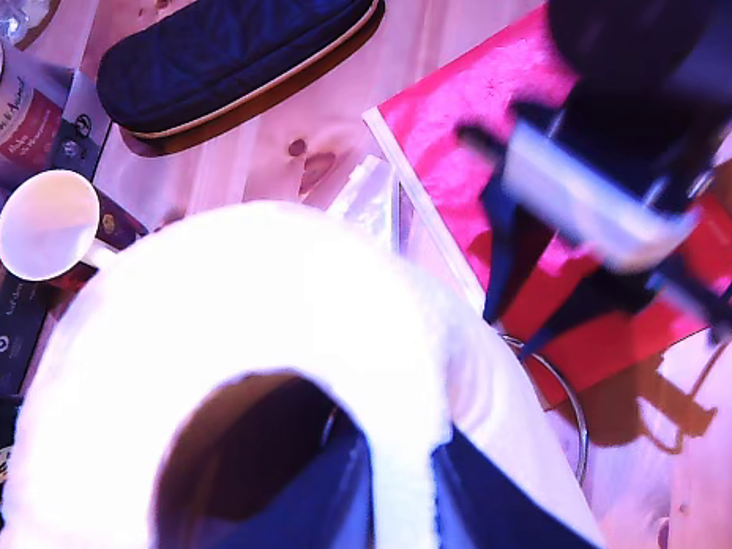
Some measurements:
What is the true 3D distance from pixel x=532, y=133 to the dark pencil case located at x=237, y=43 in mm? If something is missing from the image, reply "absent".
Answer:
About 341 mm, straight-line.
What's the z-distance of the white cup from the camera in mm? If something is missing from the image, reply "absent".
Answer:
It's about 511 mm away.
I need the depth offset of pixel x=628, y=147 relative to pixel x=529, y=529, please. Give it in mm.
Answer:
The gap is 184 mm.
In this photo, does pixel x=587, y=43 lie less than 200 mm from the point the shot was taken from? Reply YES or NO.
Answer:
NO.
